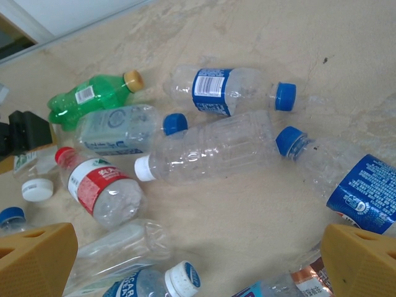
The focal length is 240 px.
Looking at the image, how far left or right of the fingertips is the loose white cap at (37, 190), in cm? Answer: 23.5 centimeters left
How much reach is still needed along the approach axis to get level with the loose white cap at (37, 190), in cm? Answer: 21.4 centimeters
